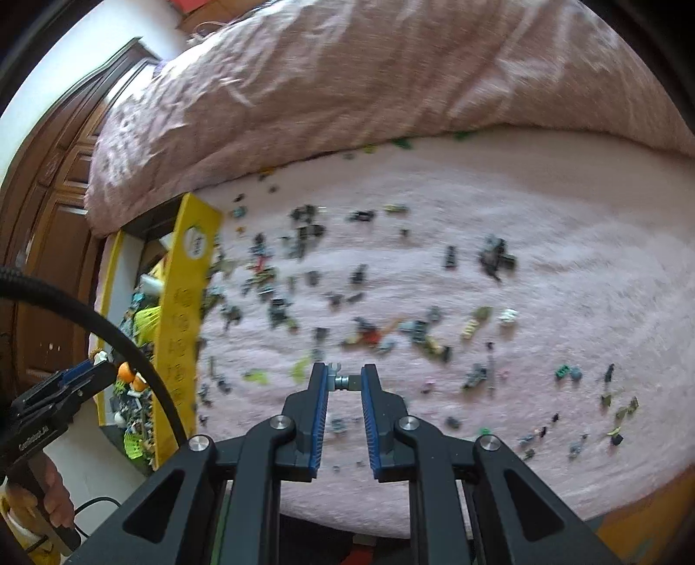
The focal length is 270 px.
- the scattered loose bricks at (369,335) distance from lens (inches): 11.1
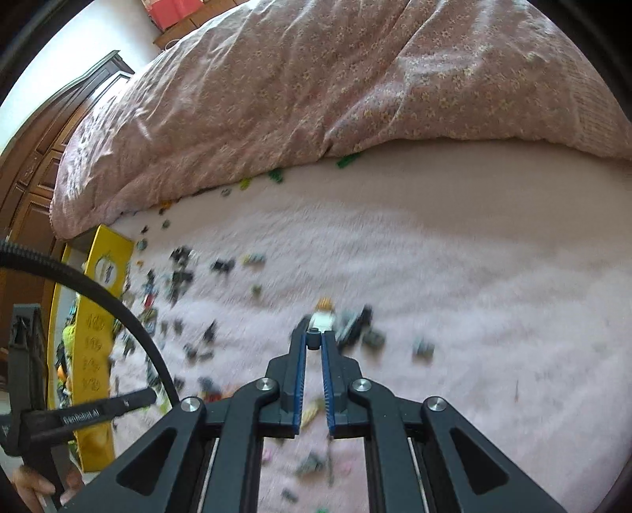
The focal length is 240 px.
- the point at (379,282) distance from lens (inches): 7.9
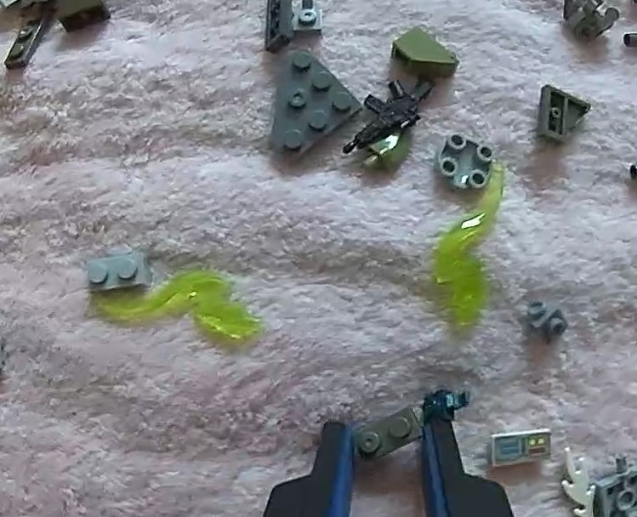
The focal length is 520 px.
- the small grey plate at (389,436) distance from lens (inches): 3.8
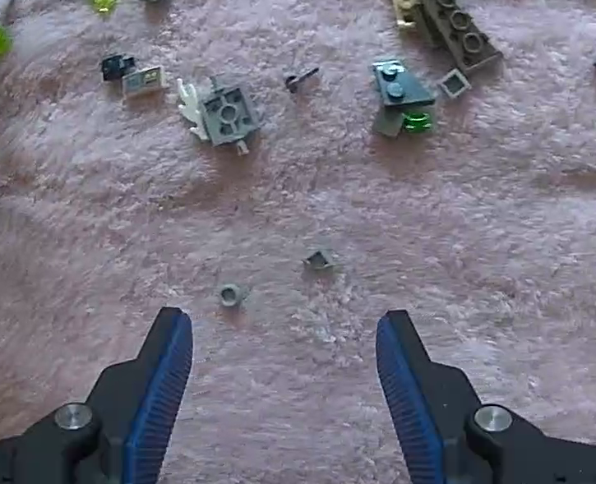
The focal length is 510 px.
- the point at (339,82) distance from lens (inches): 5.8
